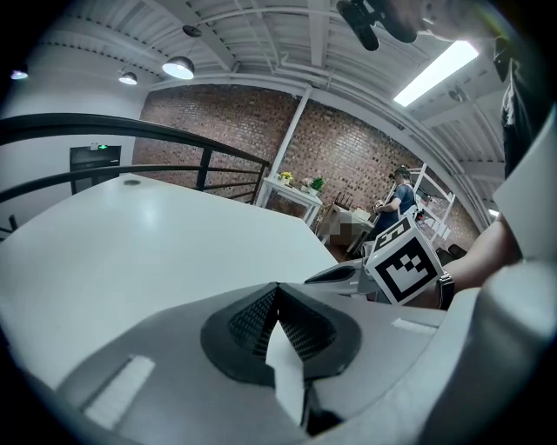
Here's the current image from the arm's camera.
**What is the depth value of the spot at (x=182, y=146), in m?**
Its depth is about 2.670 m.

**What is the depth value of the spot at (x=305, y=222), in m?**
Its depth is about 2.205 m.

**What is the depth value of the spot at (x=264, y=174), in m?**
Its depth is about 2.521 m.

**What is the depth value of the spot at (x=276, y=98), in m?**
Its depth is about 2.024 m.

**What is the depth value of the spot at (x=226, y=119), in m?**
Its depth is about 2.308 m.

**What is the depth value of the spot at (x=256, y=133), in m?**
Its depth is about 2.310 m.

